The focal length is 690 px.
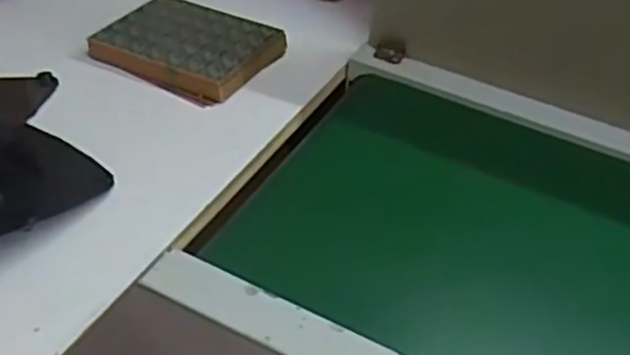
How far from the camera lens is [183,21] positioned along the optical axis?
2.390ft

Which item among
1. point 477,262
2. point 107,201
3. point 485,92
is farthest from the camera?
point 485,92

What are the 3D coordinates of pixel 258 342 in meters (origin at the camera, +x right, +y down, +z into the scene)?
(-0.036, 0.106, 0.442)

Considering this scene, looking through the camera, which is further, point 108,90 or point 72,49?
point 72,49

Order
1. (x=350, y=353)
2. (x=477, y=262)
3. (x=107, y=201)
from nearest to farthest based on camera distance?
(x=350, y=353) → (x=107, y=201) → (x=477, y=262)

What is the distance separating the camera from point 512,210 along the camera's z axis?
1.941 ft

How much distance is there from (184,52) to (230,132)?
0.396 feet

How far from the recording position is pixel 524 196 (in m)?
0.58

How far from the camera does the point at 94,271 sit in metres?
0.48

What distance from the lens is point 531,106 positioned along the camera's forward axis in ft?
2.24

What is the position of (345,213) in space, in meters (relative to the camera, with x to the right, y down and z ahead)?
(0.026, 0.031, 0.593)

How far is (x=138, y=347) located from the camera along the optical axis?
0.43m

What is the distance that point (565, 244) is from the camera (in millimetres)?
590

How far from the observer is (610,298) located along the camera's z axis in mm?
604

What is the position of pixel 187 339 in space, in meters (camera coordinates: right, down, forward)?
(-0.080, 0.103, 0.438)

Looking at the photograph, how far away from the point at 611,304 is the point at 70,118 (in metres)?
0.51

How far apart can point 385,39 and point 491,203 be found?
0.741 ft

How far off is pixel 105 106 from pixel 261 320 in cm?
28.1

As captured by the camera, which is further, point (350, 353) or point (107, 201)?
point (107, 201)

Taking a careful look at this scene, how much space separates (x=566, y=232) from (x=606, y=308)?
3.42 inches

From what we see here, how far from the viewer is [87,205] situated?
53.0 cm

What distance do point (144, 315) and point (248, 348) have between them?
0.241ft

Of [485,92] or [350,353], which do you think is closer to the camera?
[350,353]
